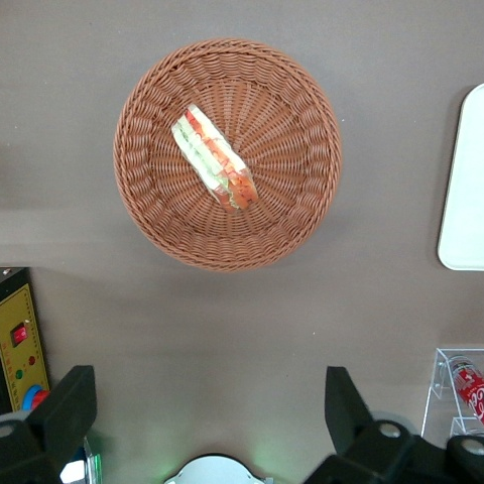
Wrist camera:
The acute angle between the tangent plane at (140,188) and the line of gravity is 28 deg.
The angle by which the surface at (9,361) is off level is 89 deg.
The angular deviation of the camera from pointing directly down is 16 deg.
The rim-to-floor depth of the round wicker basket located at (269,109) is 0.047 m.
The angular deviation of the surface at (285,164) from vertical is 89 deg.
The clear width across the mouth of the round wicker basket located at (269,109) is 0.275 m.
